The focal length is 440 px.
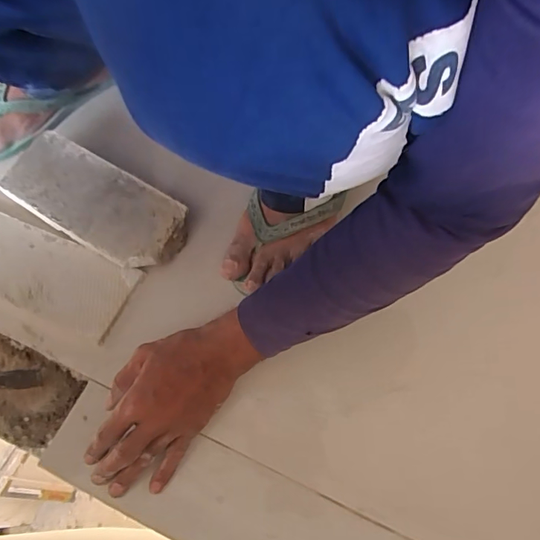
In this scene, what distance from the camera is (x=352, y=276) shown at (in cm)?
33.5

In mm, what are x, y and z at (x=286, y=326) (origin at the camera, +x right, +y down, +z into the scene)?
(15, 49, 366)

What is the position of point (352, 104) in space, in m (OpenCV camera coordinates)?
(0.027, -0.052, 0.150)

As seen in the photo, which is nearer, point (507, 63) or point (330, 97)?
point (330, 97)

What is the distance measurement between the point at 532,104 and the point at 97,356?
440 millimetres

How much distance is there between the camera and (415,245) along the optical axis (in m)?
0.306

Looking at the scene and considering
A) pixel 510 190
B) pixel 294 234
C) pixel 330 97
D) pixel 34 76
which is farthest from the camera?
pixel 34 76

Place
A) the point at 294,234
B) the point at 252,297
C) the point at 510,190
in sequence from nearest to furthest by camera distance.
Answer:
the point at 510,190 < the point at 252,297 < the point at 294,234

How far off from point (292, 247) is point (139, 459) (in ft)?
0.863

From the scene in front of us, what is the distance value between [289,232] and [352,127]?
32.8 centimetres

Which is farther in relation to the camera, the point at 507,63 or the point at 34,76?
the point at 34,76

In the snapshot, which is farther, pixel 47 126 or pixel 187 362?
pixel 47 126

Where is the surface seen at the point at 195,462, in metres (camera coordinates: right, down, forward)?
(-0.072, 0.192, 0.422)

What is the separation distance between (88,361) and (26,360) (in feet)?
0.357

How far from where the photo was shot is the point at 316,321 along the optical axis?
1.171ft

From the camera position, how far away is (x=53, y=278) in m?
0.520

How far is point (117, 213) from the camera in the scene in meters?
0.520

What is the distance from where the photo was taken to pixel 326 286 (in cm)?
35.1

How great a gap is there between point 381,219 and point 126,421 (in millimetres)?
273

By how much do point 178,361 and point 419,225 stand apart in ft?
0.770

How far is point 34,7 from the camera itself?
36.8 cm

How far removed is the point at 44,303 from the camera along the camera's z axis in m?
0.504

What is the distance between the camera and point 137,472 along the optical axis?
15.90 inches
